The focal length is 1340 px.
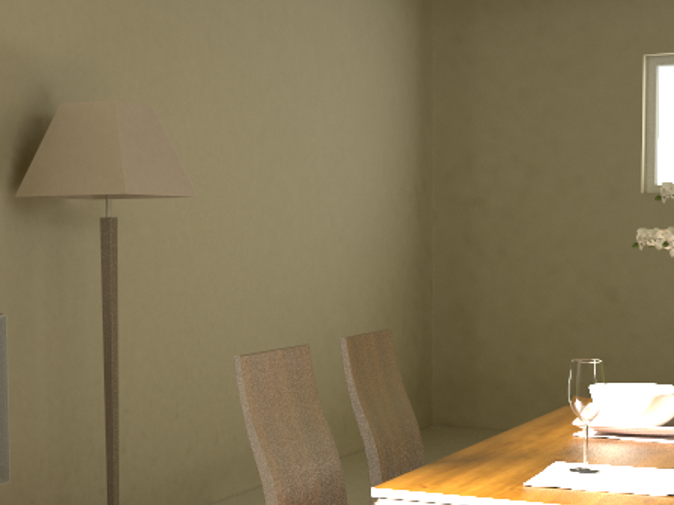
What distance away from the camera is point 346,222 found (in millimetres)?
7748

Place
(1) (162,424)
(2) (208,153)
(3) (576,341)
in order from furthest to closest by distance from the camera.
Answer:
1. (3) (576,341)
2. (2) (208,153)
3. (1) (162,424)

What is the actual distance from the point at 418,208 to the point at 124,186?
167 inches

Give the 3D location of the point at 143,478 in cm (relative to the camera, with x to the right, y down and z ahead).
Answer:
(-85, 100, 581)

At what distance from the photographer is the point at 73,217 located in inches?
211

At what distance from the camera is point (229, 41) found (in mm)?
6522

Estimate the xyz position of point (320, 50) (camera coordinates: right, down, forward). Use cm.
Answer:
(-10, -110, 744)

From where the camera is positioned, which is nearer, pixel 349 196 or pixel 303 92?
pixel 303 92

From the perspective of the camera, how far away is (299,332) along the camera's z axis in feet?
23.6

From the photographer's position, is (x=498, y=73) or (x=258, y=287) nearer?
(x=258, y=287)

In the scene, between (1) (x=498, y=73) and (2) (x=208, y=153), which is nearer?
(2) (x=208, y=153)

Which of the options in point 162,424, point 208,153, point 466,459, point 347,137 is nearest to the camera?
point 466,459

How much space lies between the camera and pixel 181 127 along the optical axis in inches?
241

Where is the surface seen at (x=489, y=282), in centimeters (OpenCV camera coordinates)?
(99, 20, 886)

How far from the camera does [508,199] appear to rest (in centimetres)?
879

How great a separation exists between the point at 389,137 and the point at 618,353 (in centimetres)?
198

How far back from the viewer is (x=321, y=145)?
24.5 ft

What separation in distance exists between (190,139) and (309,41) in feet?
4.57

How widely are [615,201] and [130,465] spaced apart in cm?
402

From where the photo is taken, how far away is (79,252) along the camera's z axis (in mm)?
5387

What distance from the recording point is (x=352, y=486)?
684 cm

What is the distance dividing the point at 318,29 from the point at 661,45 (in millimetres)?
2279

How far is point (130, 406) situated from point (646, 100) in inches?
168
